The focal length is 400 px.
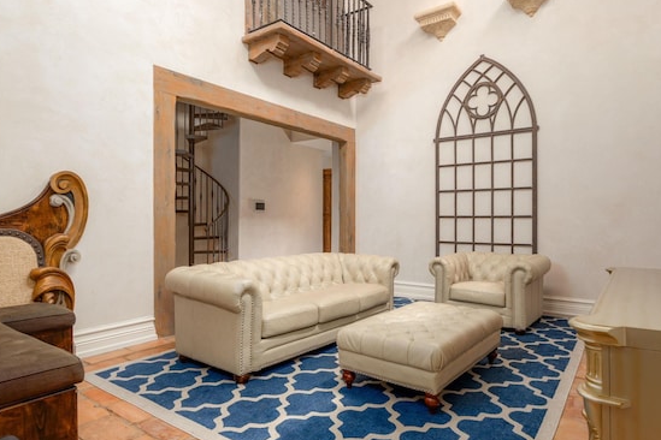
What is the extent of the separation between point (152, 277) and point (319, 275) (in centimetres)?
144

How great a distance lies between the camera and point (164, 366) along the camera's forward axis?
2.81 metres

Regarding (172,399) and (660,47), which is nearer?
(172,399)

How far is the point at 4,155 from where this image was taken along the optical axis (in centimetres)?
266

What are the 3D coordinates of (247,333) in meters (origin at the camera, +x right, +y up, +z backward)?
(-0.51, -0.70, -2.49)

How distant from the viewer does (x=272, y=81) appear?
439 cm

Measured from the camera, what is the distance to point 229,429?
193cm

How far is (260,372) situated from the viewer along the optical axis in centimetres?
267

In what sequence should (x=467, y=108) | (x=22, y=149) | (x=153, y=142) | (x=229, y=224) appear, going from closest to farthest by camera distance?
(x=22, y=149) → (x=153, y=142) → (x=467, y=108) → (x=229, y=224)

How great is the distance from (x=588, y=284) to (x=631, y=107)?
1737mm

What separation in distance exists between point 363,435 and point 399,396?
0.47m

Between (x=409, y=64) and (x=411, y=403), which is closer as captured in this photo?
(x=411, y=403)

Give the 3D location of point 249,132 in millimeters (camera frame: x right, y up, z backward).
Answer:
(-1307, 1423, -6630)

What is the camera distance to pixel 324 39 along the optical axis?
5.15m

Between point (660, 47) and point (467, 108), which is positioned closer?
point (660, 47)

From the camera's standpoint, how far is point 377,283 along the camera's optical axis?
388 cm

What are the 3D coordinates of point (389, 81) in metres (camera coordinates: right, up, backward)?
(0.79, 1.85, -5.33)

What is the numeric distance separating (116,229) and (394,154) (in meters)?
3.37

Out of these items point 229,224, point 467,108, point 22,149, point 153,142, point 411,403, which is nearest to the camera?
point 411,403

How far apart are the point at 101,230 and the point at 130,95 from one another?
42.4 inches

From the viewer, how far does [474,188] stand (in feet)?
15.0

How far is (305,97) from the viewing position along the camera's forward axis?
15.8 feet

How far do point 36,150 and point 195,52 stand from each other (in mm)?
1544
